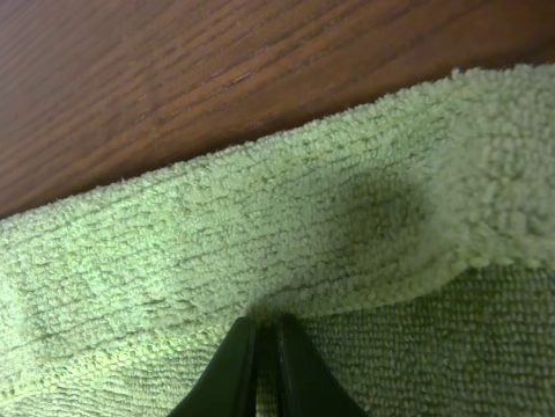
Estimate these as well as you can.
(1) Move the jaws to point at the cloth located at (398, 224): how far each way in mm?
Solution: Right by 30mm, up by 34mm.
